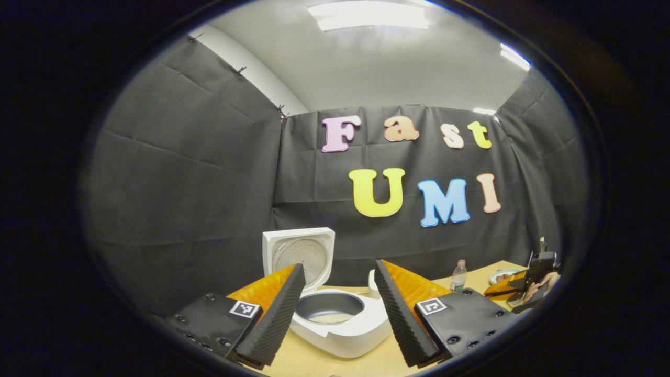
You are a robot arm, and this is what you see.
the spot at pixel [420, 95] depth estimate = 215.0 centimeters
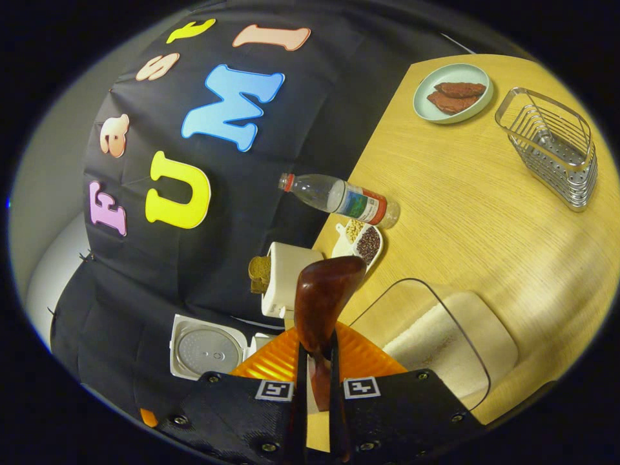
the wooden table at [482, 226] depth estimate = 19.1 centimeters
